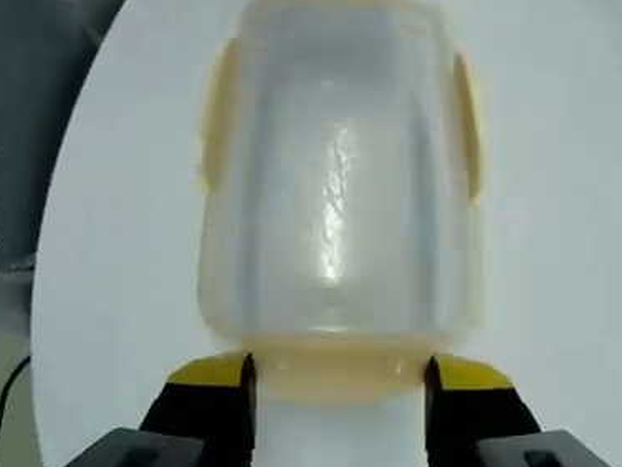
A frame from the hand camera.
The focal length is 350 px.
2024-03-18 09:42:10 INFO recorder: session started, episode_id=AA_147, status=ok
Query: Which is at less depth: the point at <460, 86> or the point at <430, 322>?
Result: point at <430, 322>
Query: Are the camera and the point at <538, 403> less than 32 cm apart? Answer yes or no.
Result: yes
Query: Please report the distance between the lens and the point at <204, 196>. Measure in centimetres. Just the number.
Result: 20.9
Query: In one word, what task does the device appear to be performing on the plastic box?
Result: Grasping
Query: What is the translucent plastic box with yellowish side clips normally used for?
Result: Storing food
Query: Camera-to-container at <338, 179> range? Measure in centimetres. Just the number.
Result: 19.8
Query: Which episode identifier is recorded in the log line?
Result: AA_147
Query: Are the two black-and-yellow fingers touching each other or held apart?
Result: Held apart
